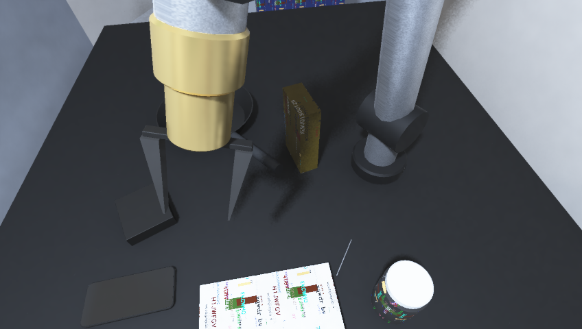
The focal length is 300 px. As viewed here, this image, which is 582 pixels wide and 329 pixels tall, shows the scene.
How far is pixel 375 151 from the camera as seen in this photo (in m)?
0.60

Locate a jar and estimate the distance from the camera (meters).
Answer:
(402, 292), 0.398 meters

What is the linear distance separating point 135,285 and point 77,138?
0.45 meters

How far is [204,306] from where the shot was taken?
18.90 inches

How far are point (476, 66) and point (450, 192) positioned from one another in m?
0.39

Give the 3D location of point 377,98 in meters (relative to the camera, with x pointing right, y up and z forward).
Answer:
(0.147, 0.112, 0.503)

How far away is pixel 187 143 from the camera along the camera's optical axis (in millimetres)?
265

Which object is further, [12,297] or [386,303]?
[12,297]

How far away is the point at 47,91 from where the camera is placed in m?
0.90

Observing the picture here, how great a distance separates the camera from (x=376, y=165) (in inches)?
24.63

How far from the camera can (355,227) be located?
1.897ft

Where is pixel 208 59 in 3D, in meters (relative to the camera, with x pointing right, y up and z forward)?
(-0.060, 0.076, 0.214)

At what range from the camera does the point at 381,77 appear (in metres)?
0.46

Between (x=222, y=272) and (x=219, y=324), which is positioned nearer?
(x=219, y=324)

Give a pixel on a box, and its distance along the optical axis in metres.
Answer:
(301, 126), 0.547 metres

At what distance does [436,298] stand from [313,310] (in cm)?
20.7

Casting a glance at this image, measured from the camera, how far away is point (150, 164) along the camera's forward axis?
0.30 meters

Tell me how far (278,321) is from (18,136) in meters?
0.82

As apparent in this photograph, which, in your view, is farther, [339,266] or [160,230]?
[160,230]
